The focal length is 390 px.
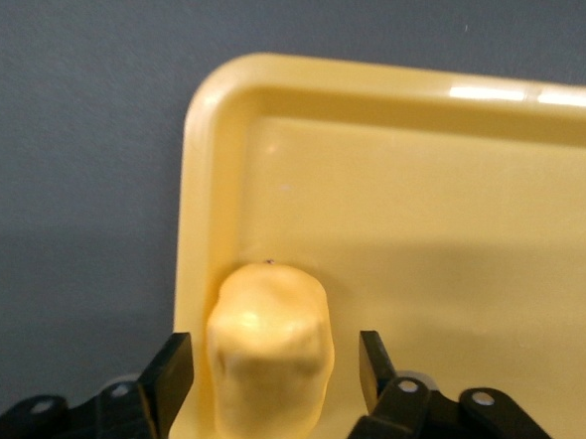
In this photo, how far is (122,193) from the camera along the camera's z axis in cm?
21.0

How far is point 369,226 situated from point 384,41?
0.328ft

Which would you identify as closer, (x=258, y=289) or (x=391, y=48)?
(x=258, y=289)

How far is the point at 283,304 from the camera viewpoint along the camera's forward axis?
170mm

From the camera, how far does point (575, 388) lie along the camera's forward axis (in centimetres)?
22.7

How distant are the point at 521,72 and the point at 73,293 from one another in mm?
276

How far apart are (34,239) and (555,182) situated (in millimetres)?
292

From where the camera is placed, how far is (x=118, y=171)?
208mm

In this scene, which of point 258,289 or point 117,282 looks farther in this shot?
point 117,282

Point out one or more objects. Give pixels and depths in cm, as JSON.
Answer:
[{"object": "yellow-tan potato", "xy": [269, 354], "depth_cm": 16.7}, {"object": "tray", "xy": [425, 225], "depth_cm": 21.4}]

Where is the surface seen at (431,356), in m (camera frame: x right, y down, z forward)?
(0.081, 0.080, 0.222)

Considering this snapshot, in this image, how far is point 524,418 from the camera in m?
0.10

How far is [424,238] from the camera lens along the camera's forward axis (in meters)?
0.21

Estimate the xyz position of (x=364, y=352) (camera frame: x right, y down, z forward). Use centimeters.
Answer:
(2.6, 4.9, 14.2)

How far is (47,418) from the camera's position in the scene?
100 millimetres

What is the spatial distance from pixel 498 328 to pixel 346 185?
0.12 meters

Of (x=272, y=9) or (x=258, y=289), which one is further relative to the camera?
(x=272, y=9)

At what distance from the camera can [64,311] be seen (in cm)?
21.7
